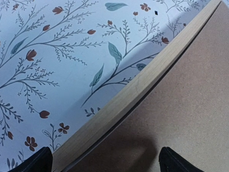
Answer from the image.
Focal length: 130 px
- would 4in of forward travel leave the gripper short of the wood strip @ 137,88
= no
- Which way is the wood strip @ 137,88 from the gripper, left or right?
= right
